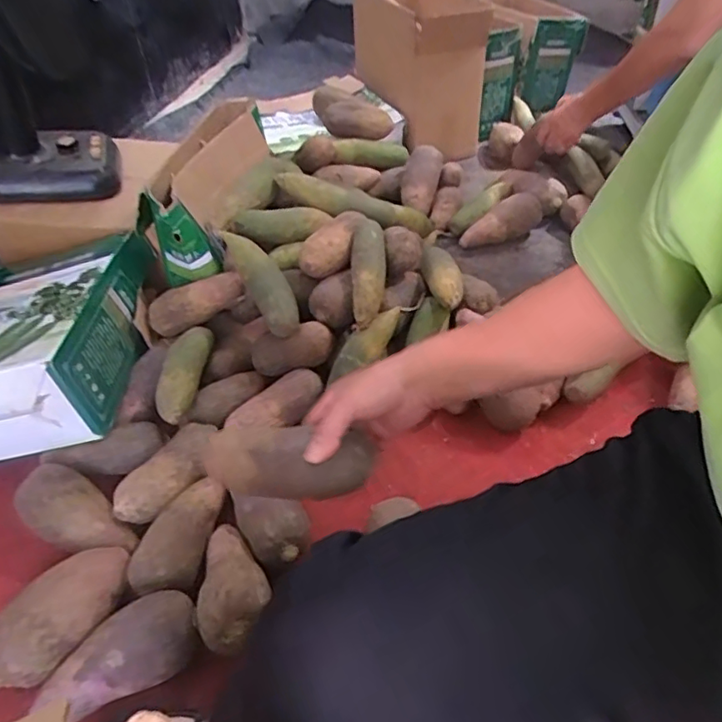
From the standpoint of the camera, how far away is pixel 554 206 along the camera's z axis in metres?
1.259

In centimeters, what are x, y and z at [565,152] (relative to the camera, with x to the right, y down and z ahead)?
(43.9, -44.8, 126.8)

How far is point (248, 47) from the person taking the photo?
2.228m

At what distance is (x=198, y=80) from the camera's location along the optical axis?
2074mm

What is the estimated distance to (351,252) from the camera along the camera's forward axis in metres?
0.927

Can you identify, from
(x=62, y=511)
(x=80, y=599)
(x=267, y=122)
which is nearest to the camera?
(x=80, y=599)

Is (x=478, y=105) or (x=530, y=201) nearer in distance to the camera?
(x=530, y=201)

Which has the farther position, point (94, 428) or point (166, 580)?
point (94, 428)

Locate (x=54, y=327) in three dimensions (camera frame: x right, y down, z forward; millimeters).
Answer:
(-402, -44, 776)

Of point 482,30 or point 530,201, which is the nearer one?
point 530,201

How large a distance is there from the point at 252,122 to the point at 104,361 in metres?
0.663

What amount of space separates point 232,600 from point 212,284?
1.594 ft

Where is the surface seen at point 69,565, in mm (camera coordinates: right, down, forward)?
(-319, 224, 648)

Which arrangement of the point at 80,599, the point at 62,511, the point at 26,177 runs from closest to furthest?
the point at 80,599, the point at 62,511, the point at 26,177

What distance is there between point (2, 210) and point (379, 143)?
79.6cm

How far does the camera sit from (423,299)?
3.128 ft

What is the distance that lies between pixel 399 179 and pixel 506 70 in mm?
468

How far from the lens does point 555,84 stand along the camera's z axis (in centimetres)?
159.2

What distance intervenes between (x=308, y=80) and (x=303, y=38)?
0.493ft

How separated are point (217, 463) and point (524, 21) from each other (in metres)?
1.425

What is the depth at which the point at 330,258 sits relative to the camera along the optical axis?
0.900 metres

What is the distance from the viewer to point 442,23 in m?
1.325

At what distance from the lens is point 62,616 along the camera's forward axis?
0.612 m
